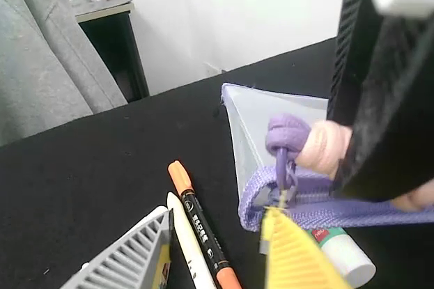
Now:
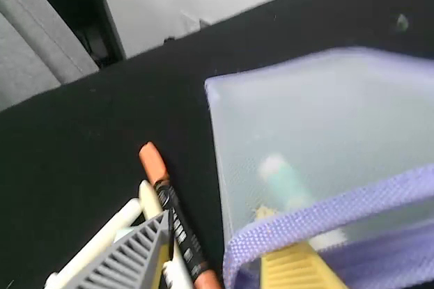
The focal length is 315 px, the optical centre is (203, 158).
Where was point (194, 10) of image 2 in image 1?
[216, 60]
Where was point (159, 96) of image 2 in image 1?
[186, 124]
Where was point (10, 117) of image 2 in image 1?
[52, 135]
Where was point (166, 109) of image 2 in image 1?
[192, 135]
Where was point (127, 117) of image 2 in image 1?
[156, 140]
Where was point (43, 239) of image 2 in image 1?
[77, 237]
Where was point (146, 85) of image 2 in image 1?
[175, 115]
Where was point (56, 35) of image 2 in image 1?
[95, 72]
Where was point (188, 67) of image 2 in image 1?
[213, 102]
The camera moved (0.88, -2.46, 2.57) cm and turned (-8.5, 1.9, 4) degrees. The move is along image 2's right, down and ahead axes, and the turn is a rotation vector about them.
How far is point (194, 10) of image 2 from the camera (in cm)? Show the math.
Same point in image 1: (216, 60)
Lens distortion: small
Without the rotation = (216, 60) rotated by (8.5, -1.9, -4) degrees = (197, 6)
Shift in y = 6 - 10 = -4 px, too small to triangulate
Estimated depth ≈ 87.0 cm
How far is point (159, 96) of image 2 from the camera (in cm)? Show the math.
Same point in image 1: (186, 124)
Lens distortion: small
Without the rotation = (186, 124) rotated by (8.5, -1.9, -4) degrees = (171, 77)
Shift in y = 77 - 96 = -19 px
Pixels from centre = 77 - 158 = -81 px
Depth = (focal length × move down - pixels from centre × move ahead) / shift = (315 × (-2.46) - (-81) × 2.57) / (-19) = (-774.9 - (-208.17)) / (-19) = -566.73 / (-19) = 29.8 cm
